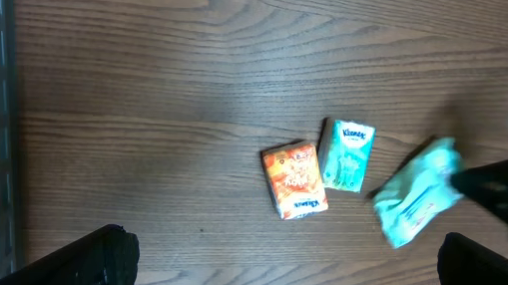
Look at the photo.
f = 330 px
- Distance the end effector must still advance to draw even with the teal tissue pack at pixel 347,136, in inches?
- Approx. 9.1 inches.
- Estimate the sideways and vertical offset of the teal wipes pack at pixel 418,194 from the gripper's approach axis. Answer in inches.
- 6.1 inches to the right / 6.4 inches down.
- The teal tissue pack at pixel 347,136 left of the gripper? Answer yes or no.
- No.
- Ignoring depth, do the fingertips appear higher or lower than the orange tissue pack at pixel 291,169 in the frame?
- Lower.
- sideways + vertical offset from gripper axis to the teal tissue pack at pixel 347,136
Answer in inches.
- 2.5 inches to the right / 3.2 inches down.
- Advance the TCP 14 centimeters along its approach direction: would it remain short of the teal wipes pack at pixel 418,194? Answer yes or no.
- Yes.
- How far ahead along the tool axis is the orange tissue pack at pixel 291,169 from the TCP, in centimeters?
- Approx. 20.6 centimeters.
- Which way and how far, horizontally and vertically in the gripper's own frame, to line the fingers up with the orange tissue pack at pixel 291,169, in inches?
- 0.2 inches to the right / 4.2 inches down.
